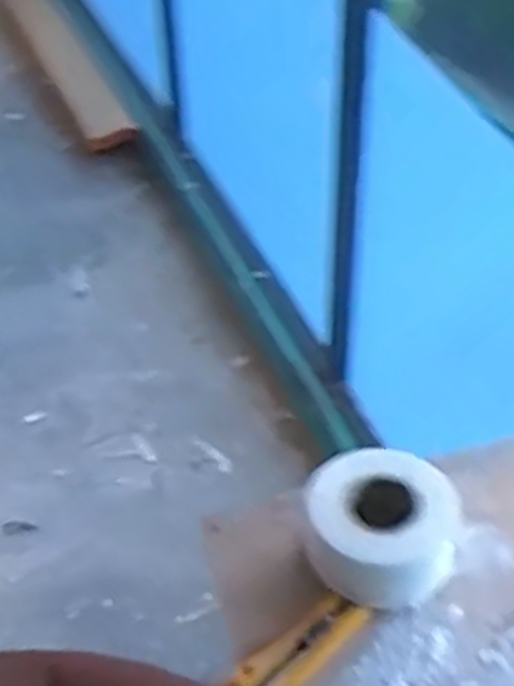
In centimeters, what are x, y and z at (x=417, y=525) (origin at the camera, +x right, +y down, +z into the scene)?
(11.5, 13.0, 73.5)

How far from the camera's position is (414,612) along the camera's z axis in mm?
745

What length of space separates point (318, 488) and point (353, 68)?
2.085 m

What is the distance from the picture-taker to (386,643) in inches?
28.94

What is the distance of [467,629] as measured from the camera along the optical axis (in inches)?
29.15

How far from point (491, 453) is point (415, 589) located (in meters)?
0.153

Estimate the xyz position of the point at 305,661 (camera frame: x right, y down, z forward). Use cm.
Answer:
(3.4, 22.3, 72.4)

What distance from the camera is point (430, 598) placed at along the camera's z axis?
763 millimetres

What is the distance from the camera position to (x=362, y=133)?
9.194 ft

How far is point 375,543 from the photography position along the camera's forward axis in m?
0.734

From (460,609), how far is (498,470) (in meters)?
0.129

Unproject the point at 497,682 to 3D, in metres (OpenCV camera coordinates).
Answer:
(0.166, 0.235, 0.717)

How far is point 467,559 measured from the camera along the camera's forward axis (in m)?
0.775

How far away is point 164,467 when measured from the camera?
287.1cm

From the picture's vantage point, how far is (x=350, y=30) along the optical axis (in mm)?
2498
